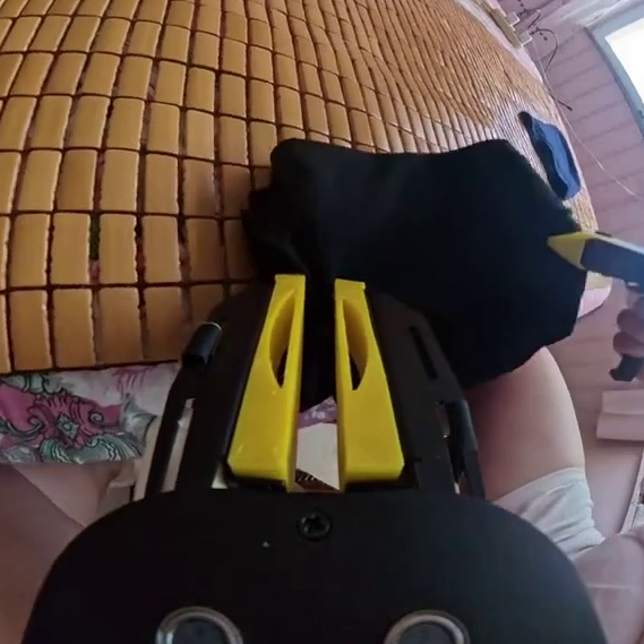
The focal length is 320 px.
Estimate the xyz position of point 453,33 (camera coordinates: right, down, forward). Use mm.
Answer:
(306, -648, 491)

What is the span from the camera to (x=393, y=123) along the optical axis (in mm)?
315

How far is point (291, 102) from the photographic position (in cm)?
23.9

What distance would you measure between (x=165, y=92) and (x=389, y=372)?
0.243 metres

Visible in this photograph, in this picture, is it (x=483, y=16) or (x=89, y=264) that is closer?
(x=89, y=264)

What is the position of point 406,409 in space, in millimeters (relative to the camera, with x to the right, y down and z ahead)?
(21, 22, 76)

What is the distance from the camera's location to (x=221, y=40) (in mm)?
200

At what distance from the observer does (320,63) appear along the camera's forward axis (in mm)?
263

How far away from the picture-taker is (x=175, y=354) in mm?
179

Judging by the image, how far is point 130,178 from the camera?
0.547 ft

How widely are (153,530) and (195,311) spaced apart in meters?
0.153

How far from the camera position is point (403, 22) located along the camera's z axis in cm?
38.7

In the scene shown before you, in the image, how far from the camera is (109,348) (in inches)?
6.21

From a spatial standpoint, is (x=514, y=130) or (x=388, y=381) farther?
(x=514, y=130)

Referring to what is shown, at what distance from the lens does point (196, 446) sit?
0.220 feet

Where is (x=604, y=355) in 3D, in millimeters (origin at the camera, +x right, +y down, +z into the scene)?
(1710, 276, 1478)

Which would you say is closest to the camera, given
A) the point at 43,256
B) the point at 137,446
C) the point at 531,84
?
the point at 43,256

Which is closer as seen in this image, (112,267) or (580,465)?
(112,267)

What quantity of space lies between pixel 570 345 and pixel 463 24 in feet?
6.207

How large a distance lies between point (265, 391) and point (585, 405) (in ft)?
7.583

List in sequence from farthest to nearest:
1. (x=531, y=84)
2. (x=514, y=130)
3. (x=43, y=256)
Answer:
(x=531, y=84) > (x=514, y=130) > (x=43, y=256)

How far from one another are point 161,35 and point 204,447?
0.972 feet

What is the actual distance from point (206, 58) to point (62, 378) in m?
0.260
